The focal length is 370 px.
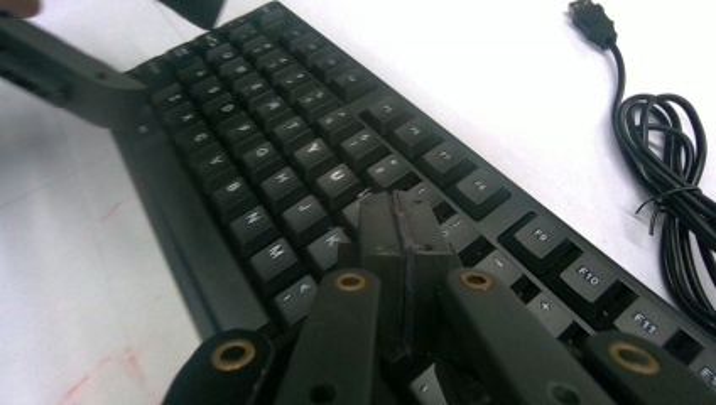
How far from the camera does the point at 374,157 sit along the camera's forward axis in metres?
0.156

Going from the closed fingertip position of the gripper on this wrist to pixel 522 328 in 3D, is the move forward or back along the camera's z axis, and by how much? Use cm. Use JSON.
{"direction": "back", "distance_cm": 5.7}

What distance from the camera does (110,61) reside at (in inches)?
9.81

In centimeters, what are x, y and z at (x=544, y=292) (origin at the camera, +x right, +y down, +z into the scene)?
(6.0, 2.9, 11.8)

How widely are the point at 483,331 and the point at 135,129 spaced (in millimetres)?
191

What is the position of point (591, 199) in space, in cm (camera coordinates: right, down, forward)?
(10.3, -0.1, 16.0)

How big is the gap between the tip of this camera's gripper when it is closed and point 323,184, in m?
0.045

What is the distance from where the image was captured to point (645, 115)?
169 millimetres

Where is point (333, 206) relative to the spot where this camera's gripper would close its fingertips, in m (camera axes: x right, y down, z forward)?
(-0.018, -0.005, 0.032)

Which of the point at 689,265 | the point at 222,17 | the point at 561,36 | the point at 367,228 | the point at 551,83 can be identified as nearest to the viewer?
the point at 367,228

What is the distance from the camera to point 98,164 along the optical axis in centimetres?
19.6

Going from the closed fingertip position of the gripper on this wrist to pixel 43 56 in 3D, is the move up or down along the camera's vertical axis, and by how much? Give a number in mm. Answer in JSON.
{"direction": "up", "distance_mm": 47}

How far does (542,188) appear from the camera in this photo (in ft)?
0.541

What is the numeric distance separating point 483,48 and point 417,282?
0.196 meters

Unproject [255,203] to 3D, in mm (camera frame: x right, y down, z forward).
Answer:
(-42, 1, 150)

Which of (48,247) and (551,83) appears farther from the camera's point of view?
(551,83)

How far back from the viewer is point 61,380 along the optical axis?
0.443 ft

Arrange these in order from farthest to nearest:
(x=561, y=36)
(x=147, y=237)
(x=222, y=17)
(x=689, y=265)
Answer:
(x=222, y=17) > (x=561, y=36) > (x=147, y=237) > (x=689, y=265)

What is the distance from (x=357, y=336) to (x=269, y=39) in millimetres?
204

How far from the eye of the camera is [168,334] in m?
0.141

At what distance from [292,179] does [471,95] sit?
0.113m

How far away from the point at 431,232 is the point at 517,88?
0.512ft

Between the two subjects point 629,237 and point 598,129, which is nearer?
point 629,237

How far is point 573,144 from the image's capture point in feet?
0.583

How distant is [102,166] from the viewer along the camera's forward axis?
0.195 m

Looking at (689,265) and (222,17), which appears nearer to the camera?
(689,265)

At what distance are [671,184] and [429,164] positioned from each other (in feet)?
0.324
